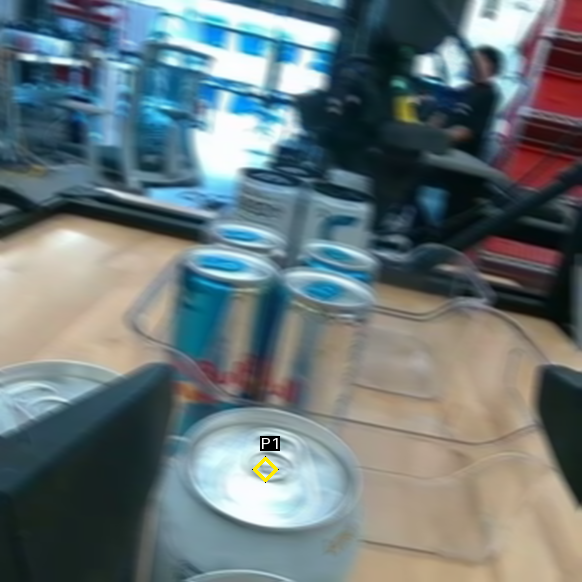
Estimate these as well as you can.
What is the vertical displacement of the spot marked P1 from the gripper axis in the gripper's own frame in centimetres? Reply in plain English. Looks like 5.2 cm down.
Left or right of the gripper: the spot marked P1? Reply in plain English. Left, as far as I can tell.
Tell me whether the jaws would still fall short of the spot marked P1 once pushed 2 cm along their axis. Yes
